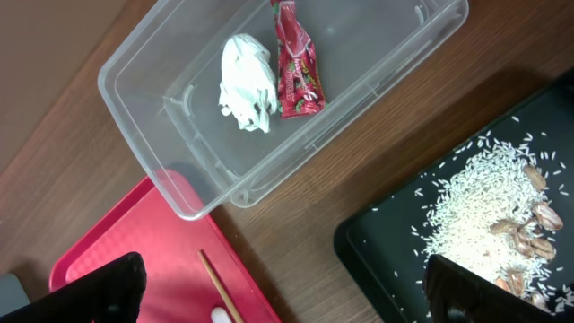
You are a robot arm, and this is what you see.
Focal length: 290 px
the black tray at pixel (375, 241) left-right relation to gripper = right
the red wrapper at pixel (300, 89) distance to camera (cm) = 31.1
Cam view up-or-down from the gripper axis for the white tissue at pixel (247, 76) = up
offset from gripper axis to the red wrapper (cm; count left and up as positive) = -1.5, +1.1
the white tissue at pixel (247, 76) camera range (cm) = 31.7
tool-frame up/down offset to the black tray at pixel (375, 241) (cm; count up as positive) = -13.3
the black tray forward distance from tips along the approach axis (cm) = 17.1
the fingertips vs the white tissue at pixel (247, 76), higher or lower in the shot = lower
